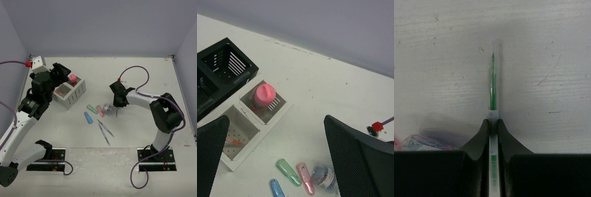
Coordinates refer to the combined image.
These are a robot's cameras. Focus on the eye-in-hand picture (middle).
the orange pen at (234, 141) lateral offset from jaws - left 10.9 cm
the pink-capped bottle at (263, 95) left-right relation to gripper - left
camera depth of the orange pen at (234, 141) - 38.7 cm
